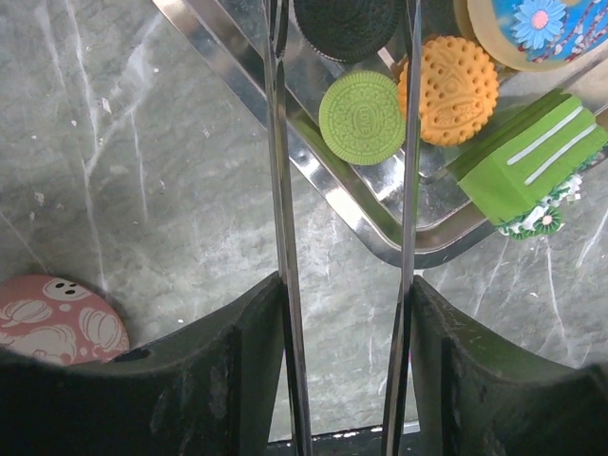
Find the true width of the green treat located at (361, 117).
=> Approx. 4.0 cm
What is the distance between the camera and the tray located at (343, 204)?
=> Approx. 21.8 cm
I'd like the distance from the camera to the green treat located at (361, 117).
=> Approx. 19.6 cm
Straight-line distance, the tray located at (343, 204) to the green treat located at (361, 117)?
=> Approx. 4.7 cm
